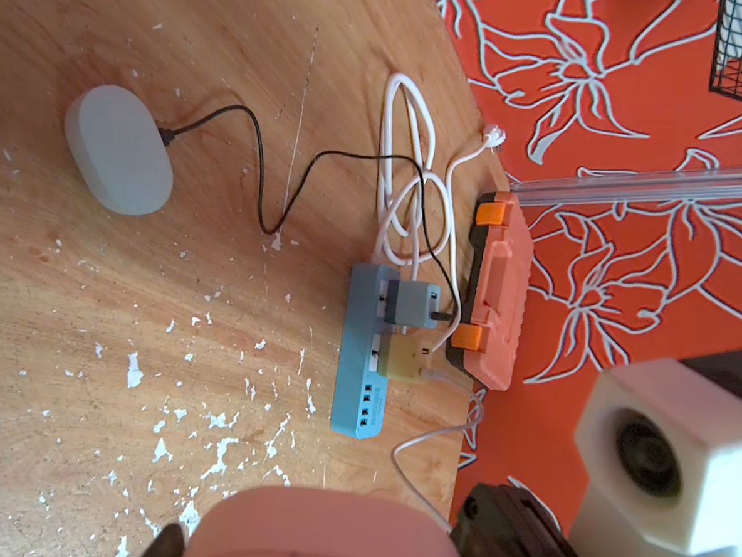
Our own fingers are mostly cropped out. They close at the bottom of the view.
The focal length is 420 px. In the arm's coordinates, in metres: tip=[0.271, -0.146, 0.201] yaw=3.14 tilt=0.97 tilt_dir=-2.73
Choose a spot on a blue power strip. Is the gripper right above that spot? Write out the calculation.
Blue power strip: at (362, 347)
Spot straight below the gripper: (17, 390)
Gap right in the image ≈ 0.268 m
Gap up in the image ≈ -0.024 m (as if seen from straight overhead; perspective puts the point's pixel above the landing spot)
Image right, in the arm's axes = (cos(yaw), sin(yaw)) = (cos(3.14), sin(3.14)) = (-1.000, 0.002)
Image up, in the arm's axes = (-sin(yaw), cos(yaw)) = (-0.002, -1.000)
Move = gap right × image right + gap up × image up = 0.268 × (-1.000, 0.002) + (-0.024) × (-0.002, -1.000) = (-0.268, 0.025) m
Goal = tip + move = (0.271, -0.146) + (-0.268, 0.025) = (0.003, -0.121) m
Length of the move = √((-0.268)² + 0.025²) = 0.269 m
Lined up (within 0.02 m)? 0.269 ≥ 0.02, so no
